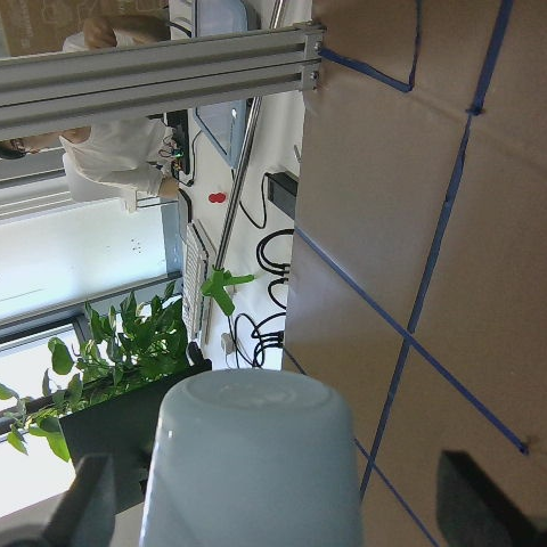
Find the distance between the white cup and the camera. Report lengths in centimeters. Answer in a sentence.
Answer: The white cup lies at roughly 13.7 centimeters from the camera.
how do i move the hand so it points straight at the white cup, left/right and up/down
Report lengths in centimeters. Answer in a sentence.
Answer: In the plane perpendicular to the gripper's axis, the tool must move to align with the white cup by 0.6 centimeters left and 1.1 centimeters up.
